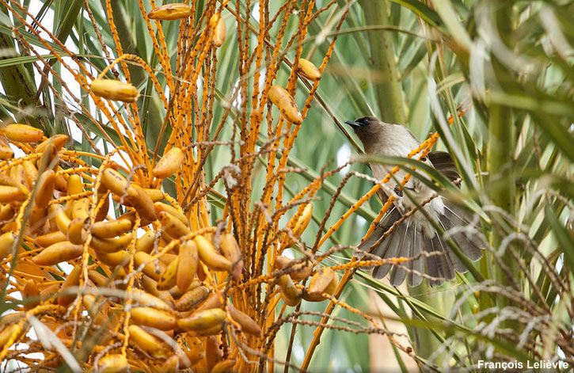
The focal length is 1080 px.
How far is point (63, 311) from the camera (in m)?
0.618
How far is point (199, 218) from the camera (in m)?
0.687
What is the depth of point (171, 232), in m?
0.629
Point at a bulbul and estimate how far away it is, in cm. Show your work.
Pixel: (416, 222)
Endpoints: (374, 116), (440, 283)
Apparent span = √((440 − 374)² + (283 − 116)²) = 180 px
Real span ≈ 16.5 cm
Distance from the camera = focal length × real span / apparent span = 1080 × 16.5 / 180 = 99.0 cm
